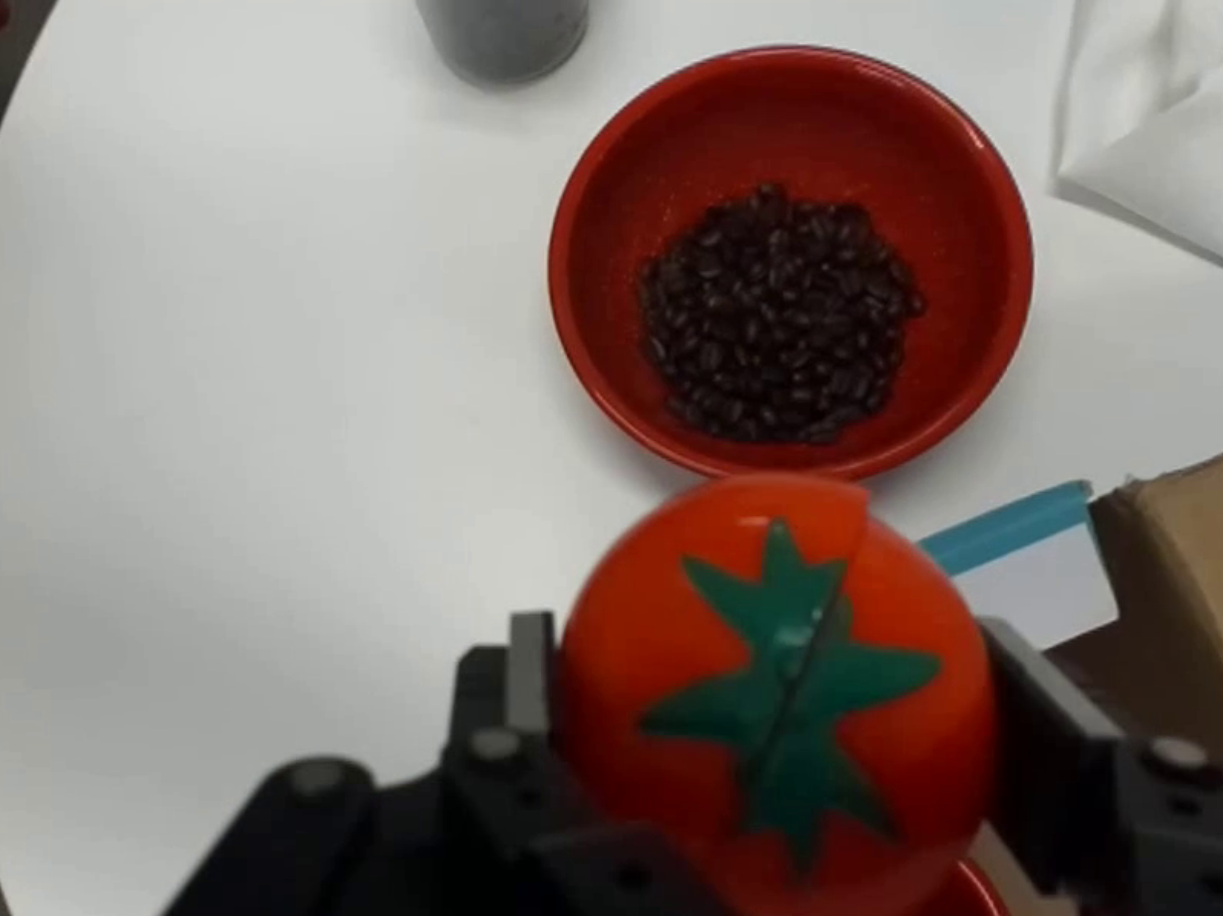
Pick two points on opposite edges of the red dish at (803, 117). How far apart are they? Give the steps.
Real size: about 16.2 cm
Edge pixels: (550, 253), (1031, 269)
Size in pixels = sqrt((1031 - 550)^2 + (269 - 253)^2) = 481 px
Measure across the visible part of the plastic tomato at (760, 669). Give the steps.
Real size: about 6.0 cm
Edge pixels: (607, 556), (975, 828)
Size in pixels = sqrt((975 - 607)^2 + (828 - 556)^2) = 458 px
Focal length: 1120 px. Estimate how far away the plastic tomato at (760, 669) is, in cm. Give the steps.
Depth = focal length * real size / size in pixels = 1120 * 6.0 / 458 = 14.7 cm
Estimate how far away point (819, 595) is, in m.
0.142
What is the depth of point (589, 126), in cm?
46.0
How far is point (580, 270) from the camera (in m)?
0.405
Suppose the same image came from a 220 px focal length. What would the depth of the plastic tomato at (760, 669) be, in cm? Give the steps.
Depth = focal length * real size / size in pixels = 220 * 6.0 / 458 = 2.9 cm
